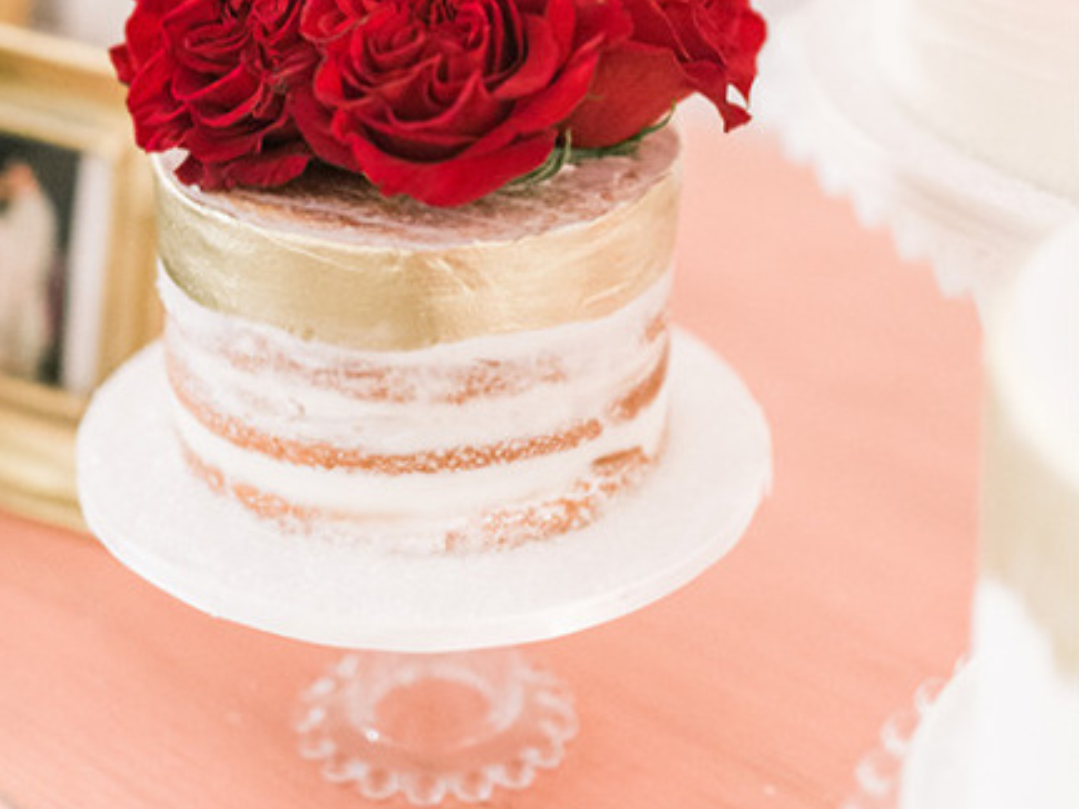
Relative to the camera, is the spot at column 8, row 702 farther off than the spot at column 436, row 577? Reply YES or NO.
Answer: YES.
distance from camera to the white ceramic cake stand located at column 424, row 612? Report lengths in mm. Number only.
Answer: 774
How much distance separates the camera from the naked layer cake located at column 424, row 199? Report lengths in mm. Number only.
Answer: 760
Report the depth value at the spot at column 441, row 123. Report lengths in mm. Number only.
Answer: 752
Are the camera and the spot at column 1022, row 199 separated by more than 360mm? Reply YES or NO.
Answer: YES.
